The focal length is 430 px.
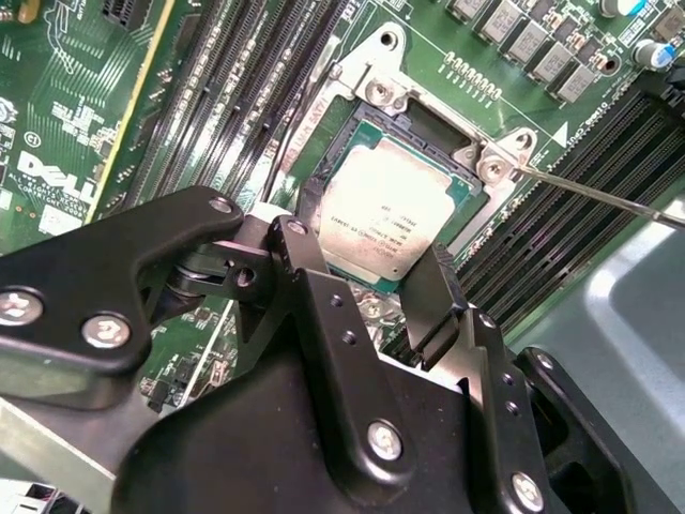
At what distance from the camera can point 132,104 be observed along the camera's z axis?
10.2 centimetres

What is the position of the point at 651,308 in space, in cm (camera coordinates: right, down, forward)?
(11.0, 2.0, 14.8)

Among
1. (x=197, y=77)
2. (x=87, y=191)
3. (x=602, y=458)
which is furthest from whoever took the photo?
(x=87, y=191)

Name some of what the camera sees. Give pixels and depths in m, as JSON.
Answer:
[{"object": "cpu", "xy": [390, 214], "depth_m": 0.146}]

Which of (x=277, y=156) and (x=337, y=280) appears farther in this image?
(x=277, y=156)

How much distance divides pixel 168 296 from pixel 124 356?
0.04 m

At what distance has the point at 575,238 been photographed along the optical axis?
160mm

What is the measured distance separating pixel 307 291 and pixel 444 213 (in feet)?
0.25

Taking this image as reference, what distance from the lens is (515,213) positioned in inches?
6.13

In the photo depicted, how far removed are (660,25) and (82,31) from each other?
169 mm

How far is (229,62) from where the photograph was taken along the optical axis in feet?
0.41

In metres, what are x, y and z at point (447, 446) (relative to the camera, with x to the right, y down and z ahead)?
(0.020, 0.035, 0.077)

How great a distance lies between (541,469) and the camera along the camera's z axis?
7.4cm

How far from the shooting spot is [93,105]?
0.13 meters

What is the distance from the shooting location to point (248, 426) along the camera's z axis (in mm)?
62

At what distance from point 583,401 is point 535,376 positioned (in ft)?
0.04

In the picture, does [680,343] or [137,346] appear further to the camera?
[680,343]

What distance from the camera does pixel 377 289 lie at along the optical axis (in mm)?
169
